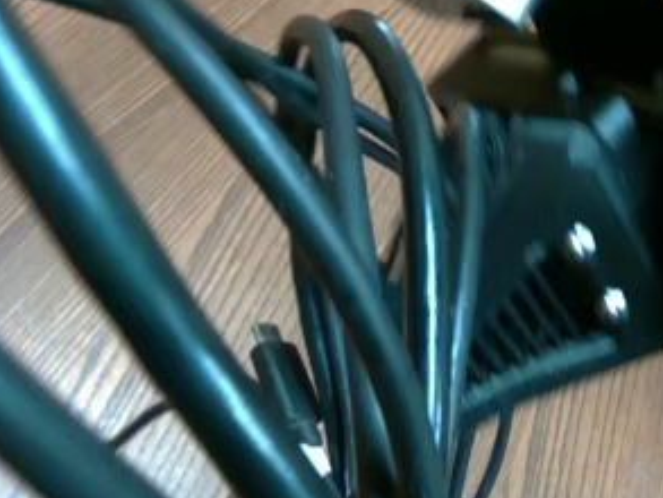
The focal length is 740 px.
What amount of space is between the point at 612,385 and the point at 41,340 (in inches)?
16.37

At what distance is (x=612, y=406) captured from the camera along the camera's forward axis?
555mm

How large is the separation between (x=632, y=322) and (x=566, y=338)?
1.5cm

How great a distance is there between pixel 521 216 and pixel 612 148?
0.023 m

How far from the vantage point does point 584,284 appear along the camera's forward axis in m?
0.157

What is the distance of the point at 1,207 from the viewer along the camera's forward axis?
20.77 inches

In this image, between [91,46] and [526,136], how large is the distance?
54.2 centimetres

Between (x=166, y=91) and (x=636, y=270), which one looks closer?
(x=636, y=270)

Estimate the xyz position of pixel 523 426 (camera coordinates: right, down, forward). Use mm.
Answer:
(143, 132, 528)

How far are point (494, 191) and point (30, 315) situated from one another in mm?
408

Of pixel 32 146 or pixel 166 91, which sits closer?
pixel 32 146

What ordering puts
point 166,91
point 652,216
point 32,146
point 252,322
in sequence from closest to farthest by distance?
point 32,146 < point 652,216 < point 252,322 < point 166,91

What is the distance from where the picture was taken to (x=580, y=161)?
0.143m

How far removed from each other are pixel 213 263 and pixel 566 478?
0.299m

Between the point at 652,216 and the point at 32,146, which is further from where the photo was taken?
the point at 652,216

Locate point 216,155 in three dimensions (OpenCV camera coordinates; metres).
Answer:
(-0.088, -0.073, 0.593)

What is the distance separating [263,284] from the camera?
0.542 m

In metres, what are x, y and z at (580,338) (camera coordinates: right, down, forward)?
(0.058, 0.021, 0.165)

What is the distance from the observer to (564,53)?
0.539 ft

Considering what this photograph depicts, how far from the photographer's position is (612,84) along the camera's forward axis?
154 millimetres

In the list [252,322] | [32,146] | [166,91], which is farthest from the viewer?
[166,91]

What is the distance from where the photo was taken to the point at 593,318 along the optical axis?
16.2 cm

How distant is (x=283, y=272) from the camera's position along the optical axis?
55.1cm
